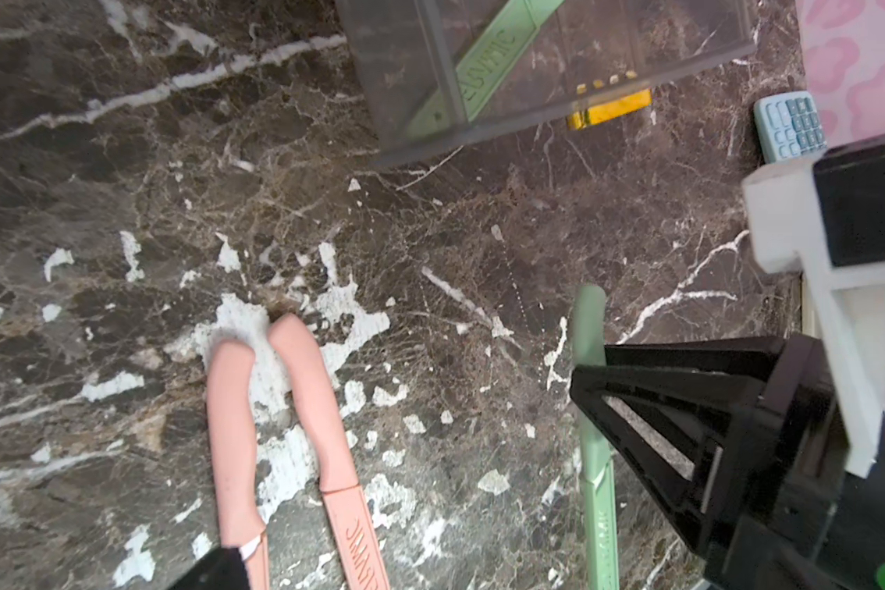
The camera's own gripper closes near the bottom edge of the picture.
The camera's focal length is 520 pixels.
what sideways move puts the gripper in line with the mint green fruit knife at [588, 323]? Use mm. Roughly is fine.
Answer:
40 right
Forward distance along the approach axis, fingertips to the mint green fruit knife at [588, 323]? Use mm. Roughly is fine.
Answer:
141
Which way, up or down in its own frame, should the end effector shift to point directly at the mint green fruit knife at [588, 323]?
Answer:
down
